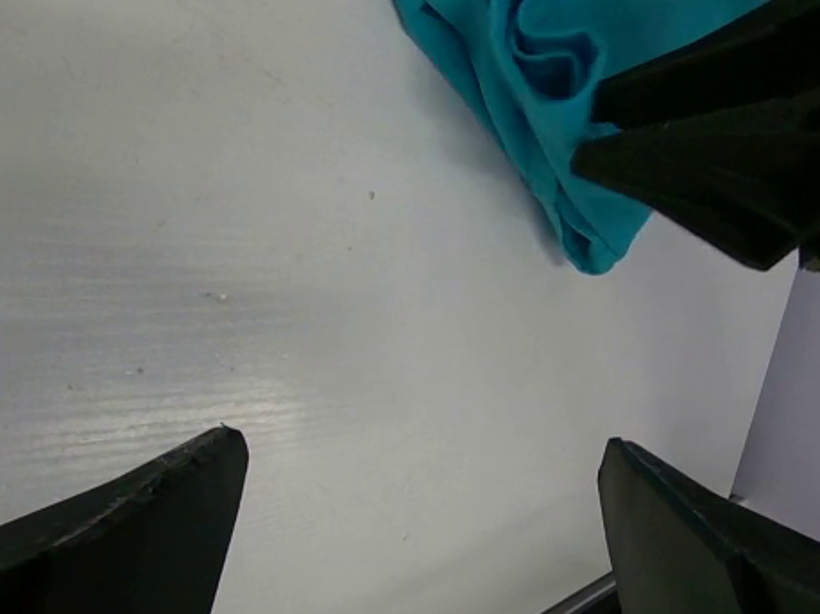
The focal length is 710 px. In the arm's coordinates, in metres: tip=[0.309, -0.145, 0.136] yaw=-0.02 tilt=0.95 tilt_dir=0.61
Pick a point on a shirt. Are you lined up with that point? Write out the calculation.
Shirt: at (555, 25)
Spot straight below the gripper: (142, 326)
Offset right in the picture ≈ 0.172 m
Offset up in the picture ≈ 0.095 m
Picture right, in the arm's axes = (cos(yaw), sin(yaw)) = (cos(-0.02), sin(-0.02)) = (1.000, -0.020)
Picture up, in the arm's axes = (-sin(yaw), cos(yaw)) = (0.020, 1.000)
Move = offset right · picture right + offset up · picture up = 0.172 · (1.000, -0.020) + 0.095 · (0.020, 1.000) = (0.174, 0.092) m
Goal = tip + move = (0.309, -0.145) + (0.174, 0.092) = (0.483, -0.053) m
Distance to move = √(0.174² + 0.092²) = 0.197 m
Lined up (within 0.02 m)? 0.197 ≥ 0.02, so no
